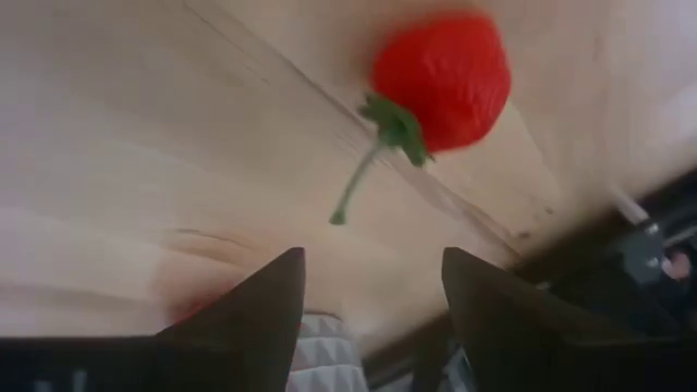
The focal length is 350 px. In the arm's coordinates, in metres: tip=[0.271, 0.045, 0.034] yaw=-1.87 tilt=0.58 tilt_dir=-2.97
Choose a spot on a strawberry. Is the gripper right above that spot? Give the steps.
Strawberry: pixel (440, 80)
Going straight down, the gripper lands at: (337, 154)
Error right in the picture: about 0.016 m
Error up in the picture: about 0.049 m
Picture right, in the arm's axes = (cos(yaw), sin(yaw)) = (cos(-1.87), sin(-1.87)) = (-0.295, -0.956)
Picture up, in the arm's axes = (-sin(yaw), cos(yaw)) = (0.956, -0.295)
Move = error right * picture right + error up * picture up = 0.016 * (-0.295, -0.956) + 0.049 * (0.956, -0.295) = (0.042, -0.030) m
Target = tip + move = (0.271, 0.045) + (0.042, -0.030) = (0.313, 0.015) m
Distance to move = sqrt(0.042^2 + (-0.030)^2) = 0.052 m
Lined up (within 0.02 m)? 0.052 >= 0.02, so no
